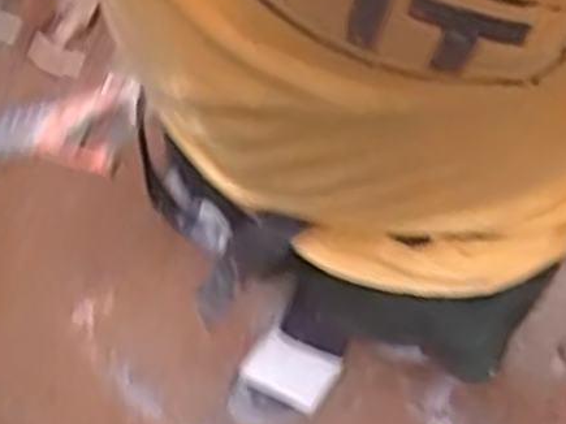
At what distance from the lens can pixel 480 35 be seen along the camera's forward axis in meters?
0.288

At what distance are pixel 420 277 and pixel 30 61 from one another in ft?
3.333

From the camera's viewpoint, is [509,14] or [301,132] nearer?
[509,14]

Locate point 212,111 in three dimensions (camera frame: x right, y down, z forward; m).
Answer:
(-0.030, -0.042, 0.414)

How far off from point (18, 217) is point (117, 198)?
0.478ft

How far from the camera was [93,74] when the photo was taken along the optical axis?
1.413m

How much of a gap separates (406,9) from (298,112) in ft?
0.346

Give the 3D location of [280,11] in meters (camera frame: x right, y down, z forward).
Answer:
(-0.001, -0.067, 0.338)

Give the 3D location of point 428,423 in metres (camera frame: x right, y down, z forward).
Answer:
(0.191, 0.280, 1.304)

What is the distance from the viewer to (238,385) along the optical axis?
126.5 cm

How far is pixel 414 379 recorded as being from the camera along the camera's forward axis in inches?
52.11

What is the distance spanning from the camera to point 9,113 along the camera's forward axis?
55.68 inches

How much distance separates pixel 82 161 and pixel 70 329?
246mm

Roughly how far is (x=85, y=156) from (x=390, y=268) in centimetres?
91.9

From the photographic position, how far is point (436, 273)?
54.4cm

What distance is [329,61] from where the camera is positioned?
13.76 inches

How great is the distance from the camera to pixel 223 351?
129.8 centimetres

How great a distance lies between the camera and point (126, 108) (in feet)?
4.594
